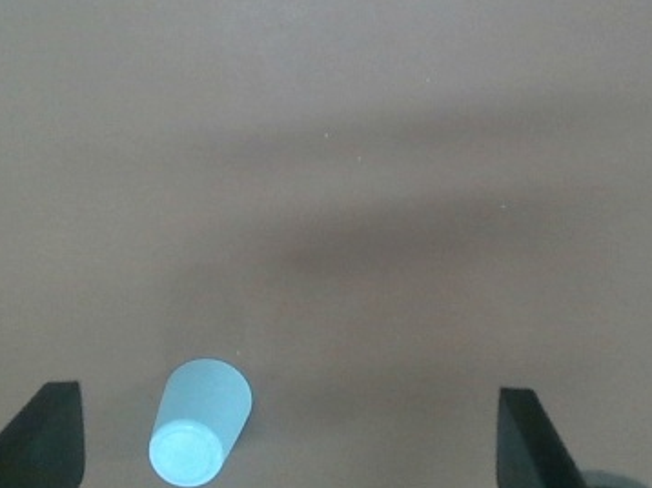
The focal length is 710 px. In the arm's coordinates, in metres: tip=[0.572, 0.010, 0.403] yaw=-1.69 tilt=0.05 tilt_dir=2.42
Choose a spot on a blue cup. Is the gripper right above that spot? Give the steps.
Blue cup: pixel (206, 397)
Going straight down, the gripper lands at: (338, 141)
Error right in the image ≈ -0.106 m
Error up in the image ≈ -0.199 m
Image right, in the arm's axes = (cos(yaw), sin(yaw)) = (cos(-1.69), sin(-1.69)) = (-0.119, -0.993)
Image up, in the arm's axes = (-sin(yaw), cos(yaw)) = (0.993, -0.119)
Move = error right × image right + error up × image up = -0.106 × (-0.119, -0.993) + (-0.199) × (0.993, -0.119) = (-0.185, 0.129) m
Target = tip + move = (0.572, 0.010) + (-0.185, 0.129) = (0.387, 0.139) m
Distance to move = √((-0.185)² + 0.129²) = 0.226 m
Lined up (within 0.02 m)? 0.226 ≥ 0.02, so no
